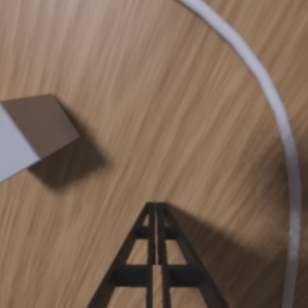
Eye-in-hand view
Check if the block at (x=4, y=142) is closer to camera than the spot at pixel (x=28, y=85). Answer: yep
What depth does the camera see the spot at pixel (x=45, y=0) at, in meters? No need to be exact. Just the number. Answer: 0.09
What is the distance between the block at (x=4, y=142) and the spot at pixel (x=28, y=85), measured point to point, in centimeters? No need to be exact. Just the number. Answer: 4
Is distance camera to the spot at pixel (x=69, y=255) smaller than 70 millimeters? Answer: nope
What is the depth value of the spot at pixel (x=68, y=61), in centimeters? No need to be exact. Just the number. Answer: 10
